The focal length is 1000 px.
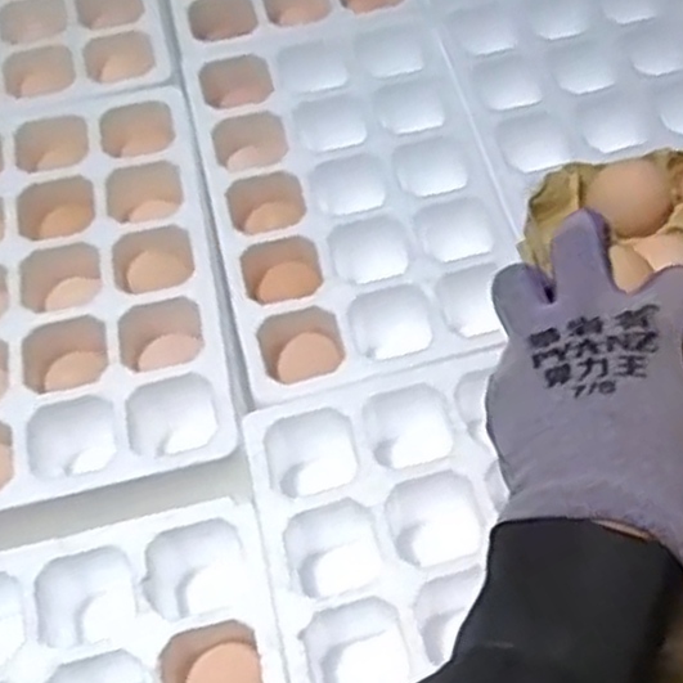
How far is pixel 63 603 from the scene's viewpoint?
58.7 centimetres

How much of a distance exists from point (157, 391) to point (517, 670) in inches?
14.76

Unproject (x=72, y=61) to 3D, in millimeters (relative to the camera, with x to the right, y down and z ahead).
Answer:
(-194, -206, 759)

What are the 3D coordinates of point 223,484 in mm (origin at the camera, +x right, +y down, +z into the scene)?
(-63, 78, 561)

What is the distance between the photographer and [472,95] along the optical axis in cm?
69.4

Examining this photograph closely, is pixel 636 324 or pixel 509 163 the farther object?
pixel 509 163

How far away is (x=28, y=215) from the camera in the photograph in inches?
27.00

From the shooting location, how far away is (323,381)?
582mm

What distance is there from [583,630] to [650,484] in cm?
5.3

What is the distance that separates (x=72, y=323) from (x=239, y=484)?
157mm

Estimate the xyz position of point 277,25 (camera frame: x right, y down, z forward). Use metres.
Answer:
(-0.046, -0.239, 0.764)

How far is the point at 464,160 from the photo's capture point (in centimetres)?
68.9

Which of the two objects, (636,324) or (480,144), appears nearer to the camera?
(636,324)

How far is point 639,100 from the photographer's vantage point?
69.2cm

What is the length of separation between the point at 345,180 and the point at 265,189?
55 millimetres

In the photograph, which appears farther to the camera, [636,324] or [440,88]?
[440,88]

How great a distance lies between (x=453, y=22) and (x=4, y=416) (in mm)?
421

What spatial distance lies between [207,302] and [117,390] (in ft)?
0.244

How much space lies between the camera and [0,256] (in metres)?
0.654

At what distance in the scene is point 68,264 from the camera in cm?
66.4

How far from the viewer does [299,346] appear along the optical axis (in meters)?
0.626
